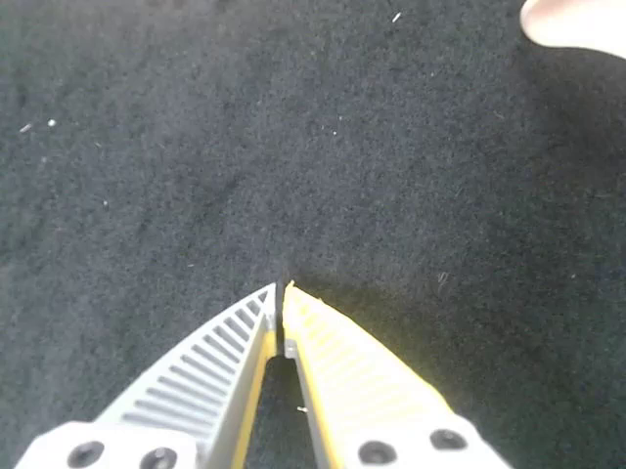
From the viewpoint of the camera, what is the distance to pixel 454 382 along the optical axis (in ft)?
0.444

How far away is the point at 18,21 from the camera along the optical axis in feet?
0.475

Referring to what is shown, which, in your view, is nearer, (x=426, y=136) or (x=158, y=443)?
(x=158, y=443)

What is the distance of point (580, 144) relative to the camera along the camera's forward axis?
15.2 centimetres

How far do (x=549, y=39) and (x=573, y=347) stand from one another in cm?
10.2

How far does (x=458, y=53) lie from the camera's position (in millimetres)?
153

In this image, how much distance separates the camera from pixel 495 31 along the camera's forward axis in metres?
0.154

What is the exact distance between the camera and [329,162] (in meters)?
0.148

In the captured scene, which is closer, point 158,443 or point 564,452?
point 158,443

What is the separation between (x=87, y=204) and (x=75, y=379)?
0.055m

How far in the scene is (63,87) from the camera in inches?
5.68

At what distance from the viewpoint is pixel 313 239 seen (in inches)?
5.74

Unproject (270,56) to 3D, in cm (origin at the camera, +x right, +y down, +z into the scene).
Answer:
(-1.4, -6.0, 14.9)

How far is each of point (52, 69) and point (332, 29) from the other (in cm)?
9.3

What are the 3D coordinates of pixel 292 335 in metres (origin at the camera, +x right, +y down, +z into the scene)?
(-0.005, 0.026, 0.113)

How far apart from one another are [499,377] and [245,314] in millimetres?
83

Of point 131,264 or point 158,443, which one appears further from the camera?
point 131,264

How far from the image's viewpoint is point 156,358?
0.458ft

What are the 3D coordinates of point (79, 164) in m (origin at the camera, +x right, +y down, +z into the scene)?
(-0.075, -0.022, 0.143)

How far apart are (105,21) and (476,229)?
0.464 feet

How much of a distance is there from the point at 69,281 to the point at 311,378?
0.298ft
